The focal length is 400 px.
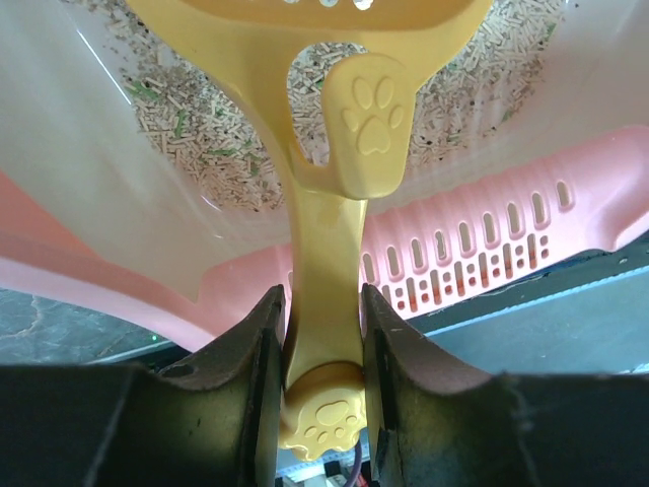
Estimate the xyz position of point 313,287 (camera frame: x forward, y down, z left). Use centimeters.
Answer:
(11.5, 1.2, 0.5)

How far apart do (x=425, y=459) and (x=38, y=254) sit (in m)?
0.094

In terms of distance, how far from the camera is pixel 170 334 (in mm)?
157

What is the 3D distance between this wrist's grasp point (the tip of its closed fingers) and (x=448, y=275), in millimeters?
79

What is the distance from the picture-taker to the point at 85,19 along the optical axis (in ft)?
0.535

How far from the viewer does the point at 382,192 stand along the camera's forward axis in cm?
9.3

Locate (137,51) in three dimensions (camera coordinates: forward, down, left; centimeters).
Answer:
(17.6, -8.7, 8.7)

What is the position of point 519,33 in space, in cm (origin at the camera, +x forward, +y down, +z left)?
(21.2, -11.4, -10.2)

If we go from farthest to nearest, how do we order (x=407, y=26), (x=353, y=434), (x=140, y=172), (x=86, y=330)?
(x=86, y=330) → (x=140, y=172) → (x=353, y=434) → (x=407, y=26)

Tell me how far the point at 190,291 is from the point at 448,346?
0.388 metres

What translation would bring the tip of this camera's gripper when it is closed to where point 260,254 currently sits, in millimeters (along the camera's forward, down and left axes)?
(33, -15, 30)

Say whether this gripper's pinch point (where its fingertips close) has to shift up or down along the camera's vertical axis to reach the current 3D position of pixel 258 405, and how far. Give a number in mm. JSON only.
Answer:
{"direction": "down", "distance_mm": 17}

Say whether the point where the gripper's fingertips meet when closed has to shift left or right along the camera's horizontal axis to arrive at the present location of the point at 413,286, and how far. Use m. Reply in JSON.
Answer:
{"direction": "right", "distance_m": 0.043}

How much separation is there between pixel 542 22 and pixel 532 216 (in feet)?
0.360

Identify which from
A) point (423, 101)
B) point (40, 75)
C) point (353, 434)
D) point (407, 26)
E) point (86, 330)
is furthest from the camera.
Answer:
point (86, 330)

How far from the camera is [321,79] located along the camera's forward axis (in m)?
0.204

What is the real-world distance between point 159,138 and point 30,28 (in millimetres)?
65

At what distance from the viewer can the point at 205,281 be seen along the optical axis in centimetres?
17.3

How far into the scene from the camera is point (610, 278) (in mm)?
450

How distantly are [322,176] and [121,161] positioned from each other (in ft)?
0.484

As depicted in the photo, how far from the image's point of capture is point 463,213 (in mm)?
185

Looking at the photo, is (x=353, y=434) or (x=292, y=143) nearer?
(x=292, y=143)

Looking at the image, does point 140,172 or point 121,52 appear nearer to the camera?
point 121,52

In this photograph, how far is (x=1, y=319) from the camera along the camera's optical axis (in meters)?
0.280

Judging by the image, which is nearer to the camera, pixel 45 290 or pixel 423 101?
pixel 45 290

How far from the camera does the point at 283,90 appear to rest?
0.090 metres

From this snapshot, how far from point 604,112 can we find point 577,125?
0.020 metres
